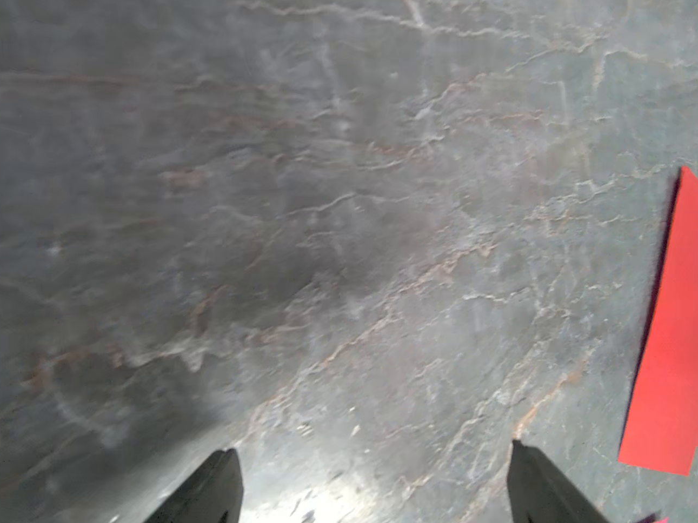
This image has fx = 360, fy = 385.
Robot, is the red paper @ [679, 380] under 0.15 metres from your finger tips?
No

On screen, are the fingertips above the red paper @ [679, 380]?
No

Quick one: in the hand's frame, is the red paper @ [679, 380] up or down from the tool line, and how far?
Down 0.125 metres

